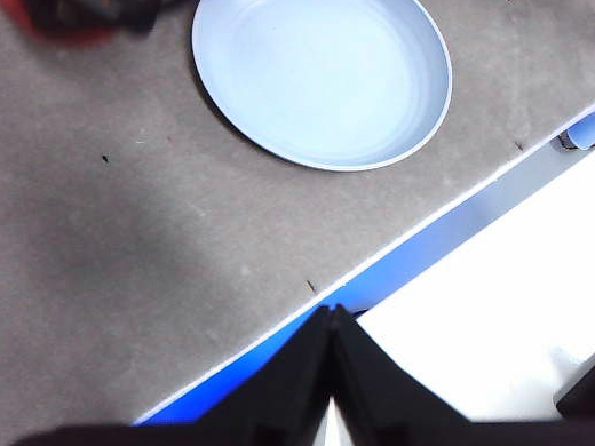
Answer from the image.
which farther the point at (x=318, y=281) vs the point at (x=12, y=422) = the point at (x=318, y=281)
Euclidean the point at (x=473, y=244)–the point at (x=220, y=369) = 8 inches
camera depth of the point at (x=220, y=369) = 12 inches
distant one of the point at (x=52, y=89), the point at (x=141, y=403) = the point at (x=52, y=89)
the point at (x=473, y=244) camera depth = 15 inches
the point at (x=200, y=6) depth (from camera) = 15 inches
